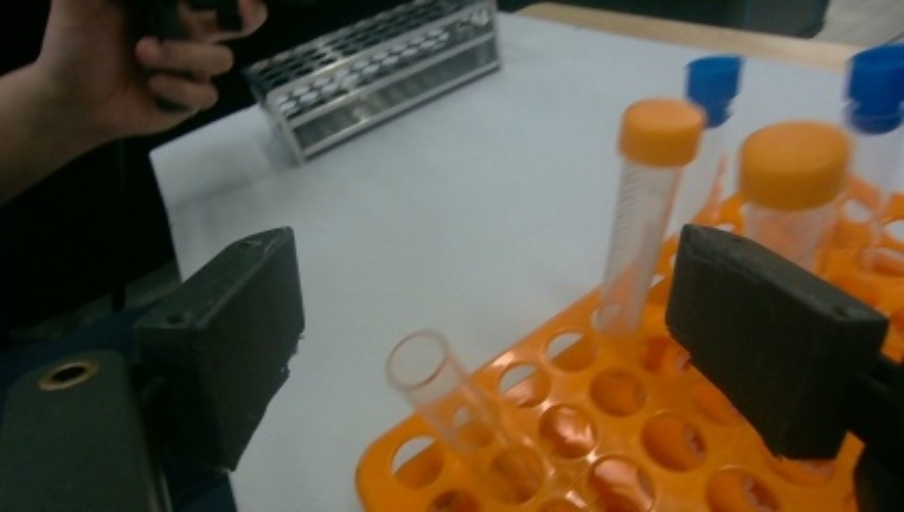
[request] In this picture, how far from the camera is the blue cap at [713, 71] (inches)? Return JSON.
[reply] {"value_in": 5.7}
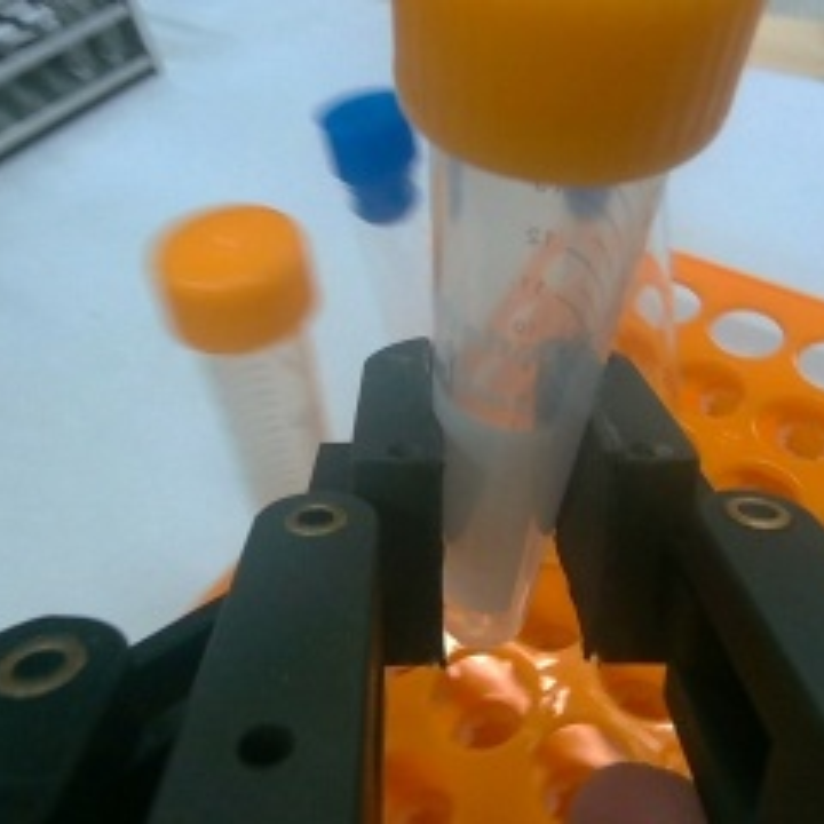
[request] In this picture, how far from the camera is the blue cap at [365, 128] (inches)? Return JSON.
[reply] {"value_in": 4.9}
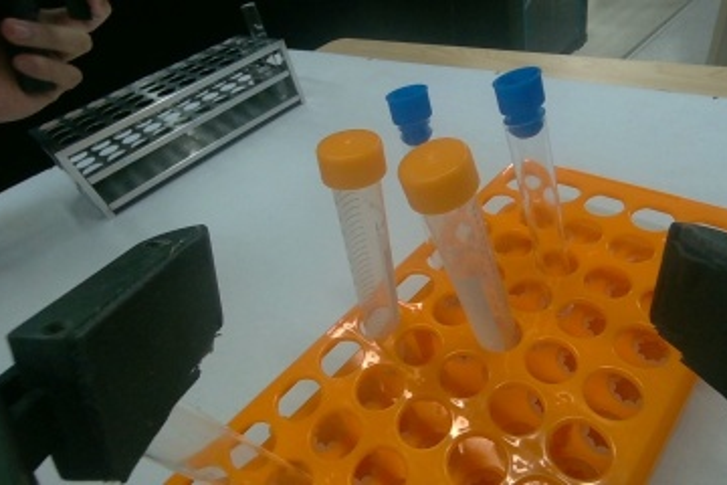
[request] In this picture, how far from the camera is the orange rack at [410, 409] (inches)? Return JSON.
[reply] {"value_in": 6.2}
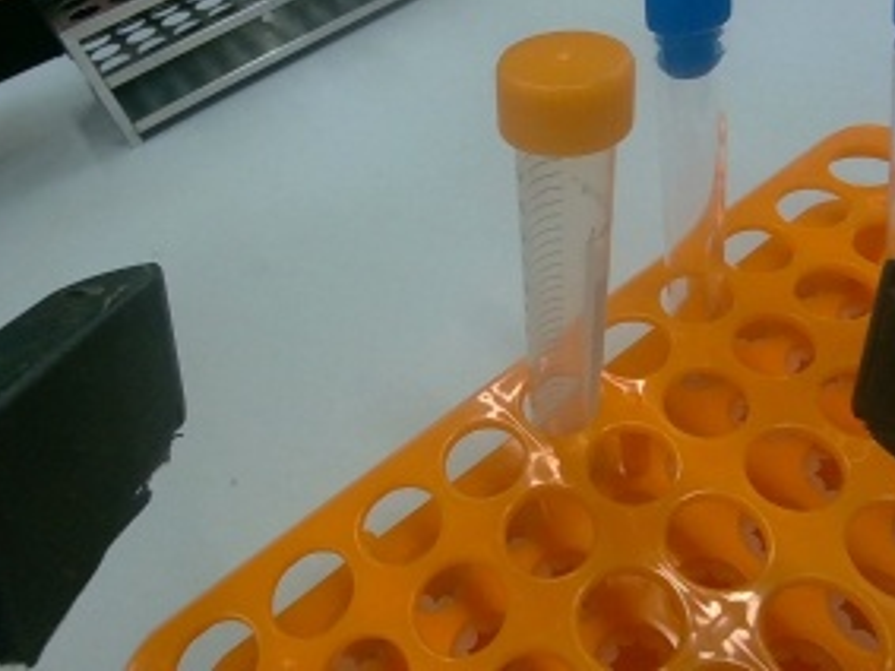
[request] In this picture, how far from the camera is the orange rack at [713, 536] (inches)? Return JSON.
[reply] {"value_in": 5.3}
